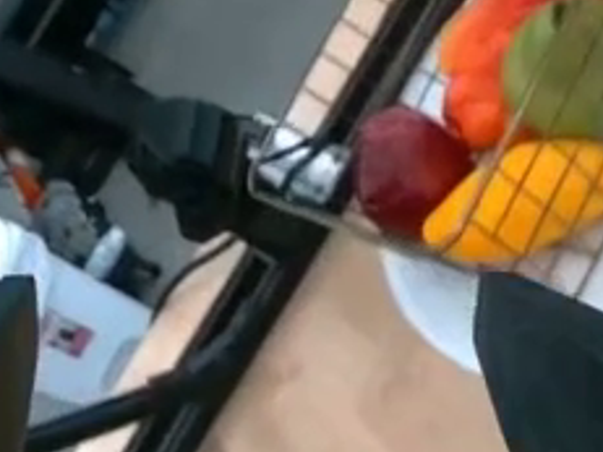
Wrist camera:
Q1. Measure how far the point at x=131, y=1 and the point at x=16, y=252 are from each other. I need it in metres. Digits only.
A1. 2.209

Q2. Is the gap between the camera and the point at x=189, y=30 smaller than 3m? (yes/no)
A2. no

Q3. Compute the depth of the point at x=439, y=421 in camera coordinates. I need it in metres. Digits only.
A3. 0.536

